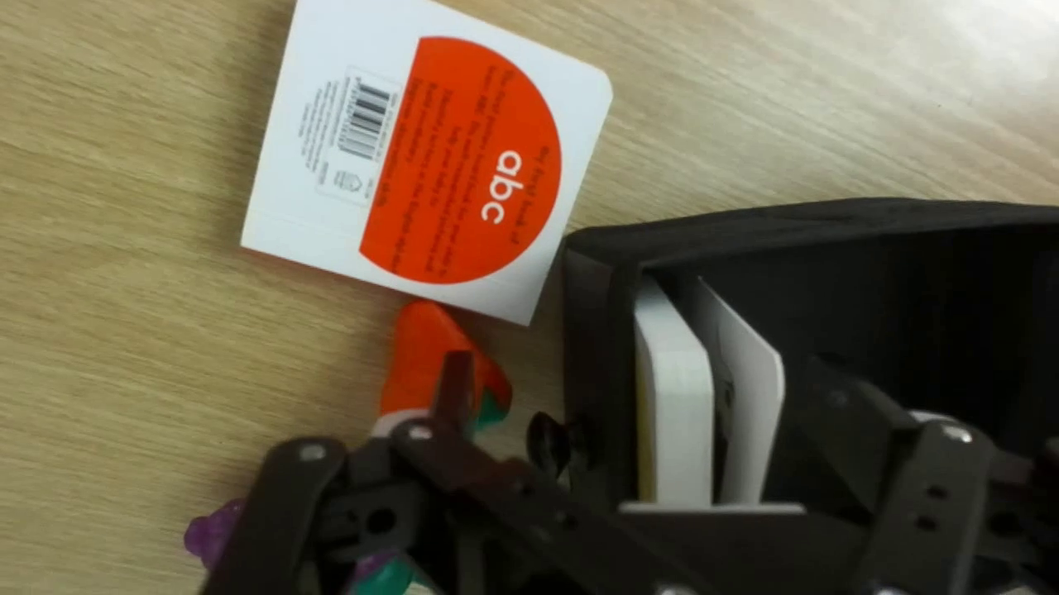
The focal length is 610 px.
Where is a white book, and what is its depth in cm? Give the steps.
Pixel: (674, 378)
Edge pixels: (637, 393), (713, 391)
Apparent span = √((713 − 637)² + (393 − 391)²) = 76 px
Physical span ≈ 1.9 cm
Distance = focal length × physical span ÷ apparent span = 610 × 1.9 ÷ 76 = 15.2 cm
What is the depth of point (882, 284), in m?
0.256
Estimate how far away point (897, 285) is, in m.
0.257
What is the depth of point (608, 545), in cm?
7.8
